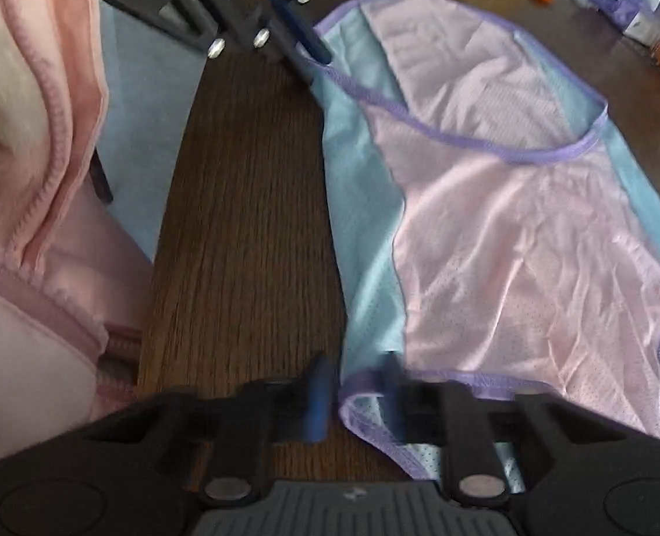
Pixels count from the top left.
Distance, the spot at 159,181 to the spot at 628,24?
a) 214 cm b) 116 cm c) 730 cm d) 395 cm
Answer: b
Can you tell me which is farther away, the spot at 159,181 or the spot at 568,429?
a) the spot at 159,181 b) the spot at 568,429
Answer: a
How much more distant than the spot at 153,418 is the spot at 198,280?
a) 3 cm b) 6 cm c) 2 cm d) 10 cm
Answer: d
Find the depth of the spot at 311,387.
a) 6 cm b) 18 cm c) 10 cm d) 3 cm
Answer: c
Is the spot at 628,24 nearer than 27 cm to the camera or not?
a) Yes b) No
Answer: b
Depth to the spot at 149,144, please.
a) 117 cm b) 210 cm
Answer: a
